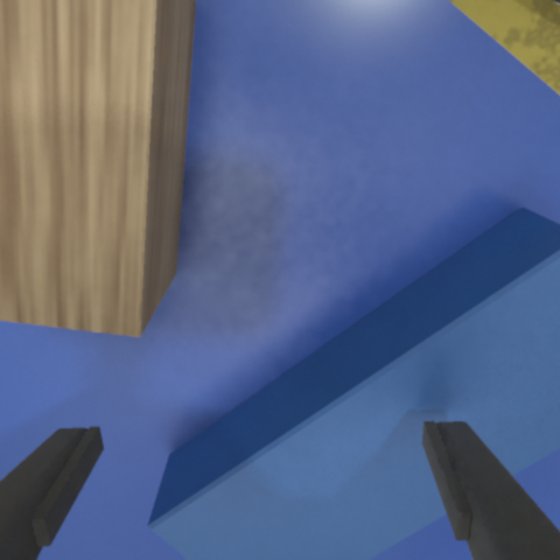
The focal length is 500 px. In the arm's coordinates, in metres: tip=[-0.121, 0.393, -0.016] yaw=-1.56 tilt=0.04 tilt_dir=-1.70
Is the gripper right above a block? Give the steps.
Block: pixel (370, 391)
Spot straight below the gripper: (266, 354)
Error right in the picture: about 0.025 m
Error up in the picture: about 0.006 m, after correcting for the viewing angle (in raw pixels, the point is below the landing spot)
Picture right, in the arm's axes = (cos(yaw), sin(yaw)) = (cos(-1.56), sin(-1.56)) = (0.011, -1.000)
Picture up, in the arm's axes = (-sin(yaw), cos(yaw)) = (1.000, 0.011)
Move = error right * picture right + error up * picture up = 0.025 * (0.011, -1.000) + 0.006 * (1.000, 0.011) = (0.006, -0.025) m
New position = tip + move = (-0.121, 0.393) + (0.006, -0.025) = (-0.115, 0.368) m
Length of the move = sqrt(0.006^2 + (-0.025)^2) = 0.026 m
Lined up (within 0.02 m)? 0.026 >= 0.02, so no
